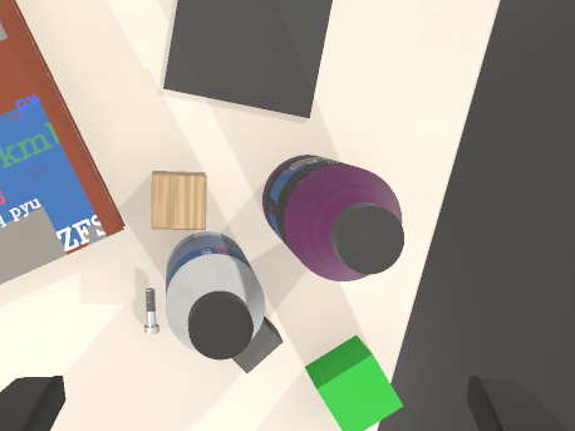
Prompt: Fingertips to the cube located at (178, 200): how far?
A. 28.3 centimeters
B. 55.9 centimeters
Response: A.

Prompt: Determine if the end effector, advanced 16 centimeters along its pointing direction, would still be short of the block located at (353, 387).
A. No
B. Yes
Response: B.

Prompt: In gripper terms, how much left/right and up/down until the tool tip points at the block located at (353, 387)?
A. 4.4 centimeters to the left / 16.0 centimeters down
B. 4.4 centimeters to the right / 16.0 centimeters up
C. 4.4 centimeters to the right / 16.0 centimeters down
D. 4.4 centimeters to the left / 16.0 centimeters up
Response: C.

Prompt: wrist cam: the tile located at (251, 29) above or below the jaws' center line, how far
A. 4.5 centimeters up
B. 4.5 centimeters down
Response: A.

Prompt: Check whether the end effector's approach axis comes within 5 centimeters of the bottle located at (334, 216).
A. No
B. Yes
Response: B.

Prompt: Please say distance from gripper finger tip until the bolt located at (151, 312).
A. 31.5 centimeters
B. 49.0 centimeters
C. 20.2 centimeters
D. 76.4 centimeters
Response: A.

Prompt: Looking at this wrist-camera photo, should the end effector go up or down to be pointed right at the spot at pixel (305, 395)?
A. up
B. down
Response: B.

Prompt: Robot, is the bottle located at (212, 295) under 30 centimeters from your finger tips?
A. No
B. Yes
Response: B.

